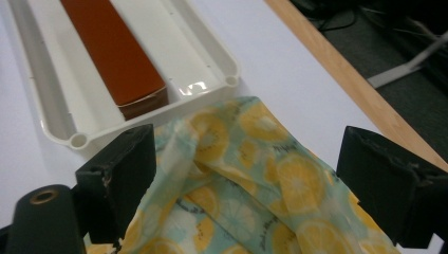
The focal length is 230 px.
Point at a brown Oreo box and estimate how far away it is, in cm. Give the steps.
Location: (113, 52)
Edges: (94, 63), (135, 41)
Apparent size = √((135 - 94)² + (63 - 41)²) = 47 px
Physical size ≈ 4.5 cm
Depth = focal length × physical size / apparent size = 230 × 4.5 / 47 = 22.0 cm
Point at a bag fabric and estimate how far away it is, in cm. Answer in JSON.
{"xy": [248, 179], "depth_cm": 21.5}
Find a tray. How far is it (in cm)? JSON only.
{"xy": [53, 122], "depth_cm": 21.6}
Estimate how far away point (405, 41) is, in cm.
153.2
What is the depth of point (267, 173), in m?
0.222
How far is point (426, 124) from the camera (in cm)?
124.0
